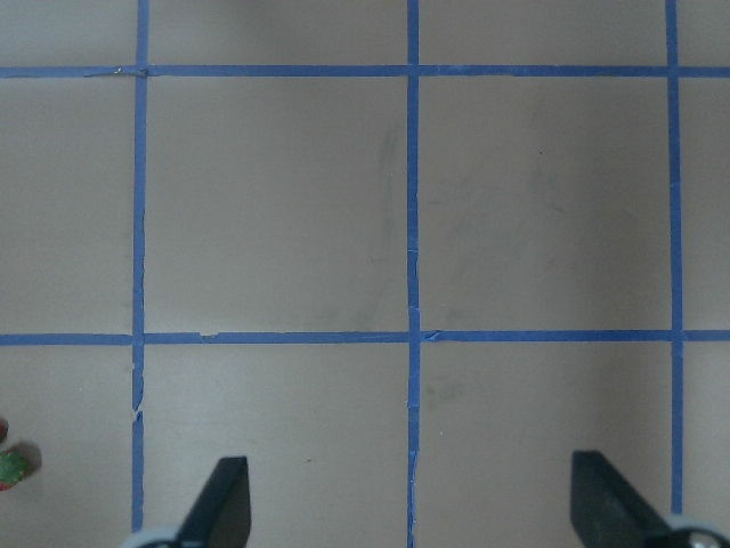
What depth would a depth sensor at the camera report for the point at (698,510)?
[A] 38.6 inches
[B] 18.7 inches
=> [B]
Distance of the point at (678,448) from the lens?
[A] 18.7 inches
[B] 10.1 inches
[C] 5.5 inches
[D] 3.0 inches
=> [A]
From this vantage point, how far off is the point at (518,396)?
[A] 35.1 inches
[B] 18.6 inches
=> [B]
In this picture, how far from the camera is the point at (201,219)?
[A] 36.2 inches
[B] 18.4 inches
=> [B]
